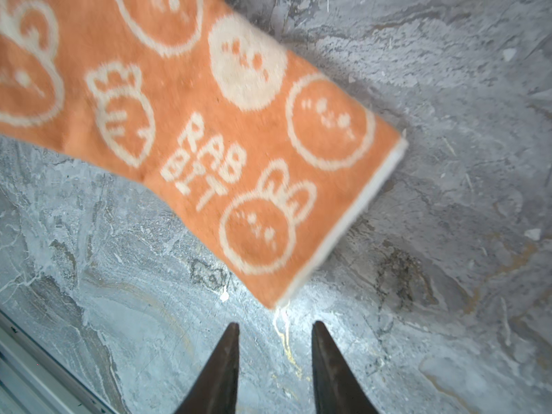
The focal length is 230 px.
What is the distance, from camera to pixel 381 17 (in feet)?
0.445

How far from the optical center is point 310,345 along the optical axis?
15.3 cm

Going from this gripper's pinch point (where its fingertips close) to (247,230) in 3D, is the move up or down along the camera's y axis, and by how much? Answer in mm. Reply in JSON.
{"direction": "up", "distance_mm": 35}

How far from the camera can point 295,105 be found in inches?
4.93

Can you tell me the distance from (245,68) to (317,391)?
0.147 metres

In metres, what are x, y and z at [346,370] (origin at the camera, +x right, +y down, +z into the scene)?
(0.021, 0.045, 0.069)

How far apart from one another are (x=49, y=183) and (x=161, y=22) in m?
0.215

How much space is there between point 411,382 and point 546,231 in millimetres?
102

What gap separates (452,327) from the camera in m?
0.127

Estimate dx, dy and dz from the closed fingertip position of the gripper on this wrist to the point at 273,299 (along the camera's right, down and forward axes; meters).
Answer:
(-0.001, 0.002, 0.043)

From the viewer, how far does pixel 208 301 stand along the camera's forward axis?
0.584 ft

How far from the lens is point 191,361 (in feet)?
0.603

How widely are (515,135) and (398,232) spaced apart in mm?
71

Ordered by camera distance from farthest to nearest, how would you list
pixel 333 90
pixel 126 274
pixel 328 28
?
pixel 126 274
pixel 328 28
pixel 333 90

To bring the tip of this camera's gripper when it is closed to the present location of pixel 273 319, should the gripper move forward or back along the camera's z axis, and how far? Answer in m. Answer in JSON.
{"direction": "forward", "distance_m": 0.066}

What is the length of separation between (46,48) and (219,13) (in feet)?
0.333

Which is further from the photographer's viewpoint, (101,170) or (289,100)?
(101,170)

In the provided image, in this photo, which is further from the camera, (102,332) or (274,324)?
(102,332)

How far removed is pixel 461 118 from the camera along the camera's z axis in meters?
0.124

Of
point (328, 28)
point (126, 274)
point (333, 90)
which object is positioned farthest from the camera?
point (126, 274)

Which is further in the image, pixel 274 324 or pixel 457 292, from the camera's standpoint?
pixel 274 324

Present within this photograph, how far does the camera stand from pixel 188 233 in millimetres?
184

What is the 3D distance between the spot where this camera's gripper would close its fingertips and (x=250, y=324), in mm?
79

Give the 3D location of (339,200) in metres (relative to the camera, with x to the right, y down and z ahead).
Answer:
(0.035, -0.003, 0.127)

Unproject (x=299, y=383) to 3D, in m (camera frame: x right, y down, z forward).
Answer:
(0.016, 0.110, 0.156)

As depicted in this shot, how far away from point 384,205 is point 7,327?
42.1cm

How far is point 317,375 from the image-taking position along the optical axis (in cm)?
8.1
